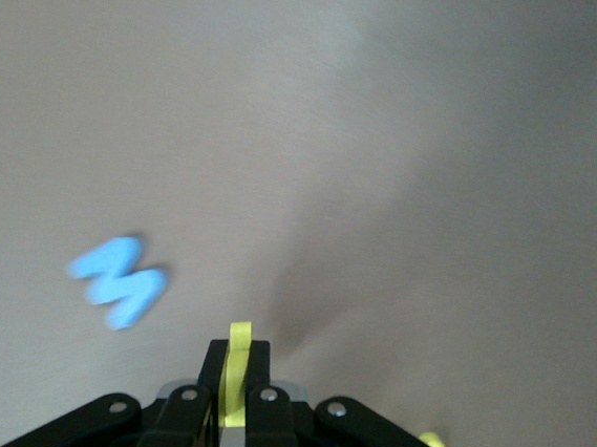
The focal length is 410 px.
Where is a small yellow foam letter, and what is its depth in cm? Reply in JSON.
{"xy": [237, 358], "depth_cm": 14.8}
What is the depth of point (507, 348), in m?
0.180
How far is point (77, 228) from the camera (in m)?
0.197
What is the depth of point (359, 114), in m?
0.183
